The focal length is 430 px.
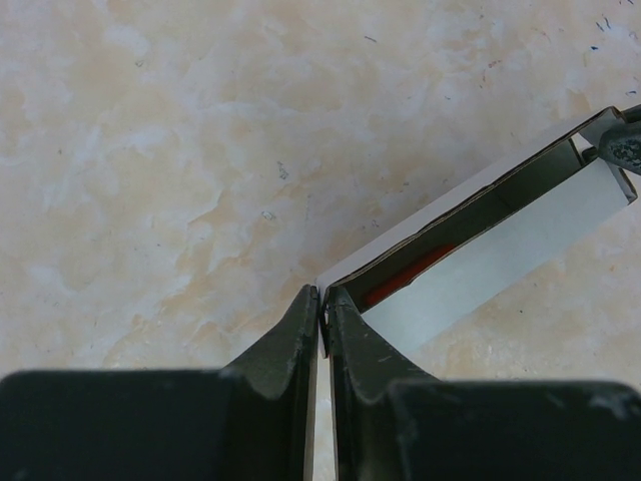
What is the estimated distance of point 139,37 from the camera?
23.7 centimetres

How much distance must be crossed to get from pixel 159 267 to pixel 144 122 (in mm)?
78

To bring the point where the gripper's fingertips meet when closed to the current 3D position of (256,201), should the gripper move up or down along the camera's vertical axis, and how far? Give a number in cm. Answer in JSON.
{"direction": "up", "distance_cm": 4.0}

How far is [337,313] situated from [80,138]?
0.625ft

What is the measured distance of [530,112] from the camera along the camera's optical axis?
0.806ft

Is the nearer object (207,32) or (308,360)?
(308,360)

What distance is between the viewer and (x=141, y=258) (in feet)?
0.747

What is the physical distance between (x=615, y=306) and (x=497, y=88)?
0.458ft

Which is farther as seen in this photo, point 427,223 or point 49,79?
point 49,79

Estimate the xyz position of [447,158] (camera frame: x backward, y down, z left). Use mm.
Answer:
(-241, -46, -71)

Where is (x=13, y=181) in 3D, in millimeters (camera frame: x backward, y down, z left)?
(-227, -31, 162)

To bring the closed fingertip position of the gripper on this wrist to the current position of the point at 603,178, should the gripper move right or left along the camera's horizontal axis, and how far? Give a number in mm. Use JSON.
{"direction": "right", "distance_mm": 101}

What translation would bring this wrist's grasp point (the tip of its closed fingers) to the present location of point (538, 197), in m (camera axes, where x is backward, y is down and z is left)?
(-0.003, -0.034, -0.076)

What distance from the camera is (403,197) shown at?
238 millimetres

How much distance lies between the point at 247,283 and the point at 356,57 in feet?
0.455

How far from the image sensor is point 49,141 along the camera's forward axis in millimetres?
230

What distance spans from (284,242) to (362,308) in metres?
0.093

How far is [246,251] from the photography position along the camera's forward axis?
23.1 centimetres

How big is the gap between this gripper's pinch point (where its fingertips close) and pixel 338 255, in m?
0.086

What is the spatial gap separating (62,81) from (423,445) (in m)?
0.269

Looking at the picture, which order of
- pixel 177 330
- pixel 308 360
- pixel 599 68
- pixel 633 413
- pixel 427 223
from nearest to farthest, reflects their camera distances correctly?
pixel 633 413
pixel 308 360
pixel 427 223
pixel 177 330
pixel 599 68

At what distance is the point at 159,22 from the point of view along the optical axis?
0.238 meters

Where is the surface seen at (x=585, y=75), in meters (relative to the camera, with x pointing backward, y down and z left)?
(-0.249, -0.096, -0.155)

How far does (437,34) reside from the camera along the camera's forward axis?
246mm

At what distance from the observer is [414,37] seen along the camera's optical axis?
245mm

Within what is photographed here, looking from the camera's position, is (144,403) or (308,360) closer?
(144,403)

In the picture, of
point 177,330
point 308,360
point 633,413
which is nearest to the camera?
point 633,413
